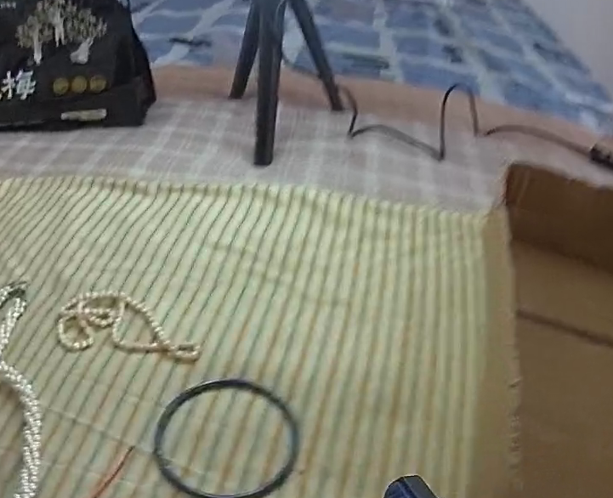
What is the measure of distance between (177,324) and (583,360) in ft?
0.837

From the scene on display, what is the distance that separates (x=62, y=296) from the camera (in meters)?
0.307

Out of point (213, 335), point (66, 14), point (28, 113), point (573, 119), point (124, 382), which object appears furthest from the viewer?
point (573, 119)

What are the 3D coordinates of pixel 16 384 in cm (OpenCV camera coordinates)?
(-15.6, 7.1, 24.5)

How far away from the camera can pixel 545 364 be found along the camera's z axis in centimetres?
29.1

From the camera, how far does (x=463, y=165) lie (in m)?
0.468

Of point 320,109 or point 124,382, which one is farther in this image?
point 320,109

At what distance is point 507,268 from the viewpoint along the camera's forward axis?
0.259 metres

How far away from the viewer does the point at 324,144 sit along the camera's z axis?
47.0 centimetres

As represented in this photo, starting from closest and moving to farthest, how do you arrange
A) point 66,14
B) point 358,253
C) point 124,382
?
point 124,382, point 358,253, point 66,14

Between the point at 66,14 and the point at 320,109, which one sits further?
the point at 320,109

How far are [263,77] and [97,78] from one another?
161 millimetres

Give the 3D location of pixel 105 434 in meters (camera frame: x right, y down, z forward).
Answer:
(-0.098, 0.092, 0.235)

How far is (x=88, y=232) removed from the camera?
14.01 inches

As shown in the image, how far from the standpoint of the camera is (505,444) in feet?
0.625

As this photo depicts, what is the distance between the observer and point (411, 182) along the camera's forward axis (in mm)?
437

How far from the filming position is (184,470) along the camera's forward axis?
8.93 inches

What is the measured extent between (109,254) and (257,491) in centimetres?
19.5

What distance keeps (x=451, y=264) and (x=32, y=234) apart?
30.1 centimetres

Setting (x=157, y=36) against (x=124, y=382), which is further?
(x=157, y=36)

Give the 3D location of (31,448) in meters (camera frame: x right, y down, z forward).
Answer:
(-0.134, 0.097, 0.219)

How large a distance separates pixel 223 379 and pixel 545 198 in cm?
25.9

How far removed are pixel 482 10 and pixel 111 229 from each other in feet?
3.614
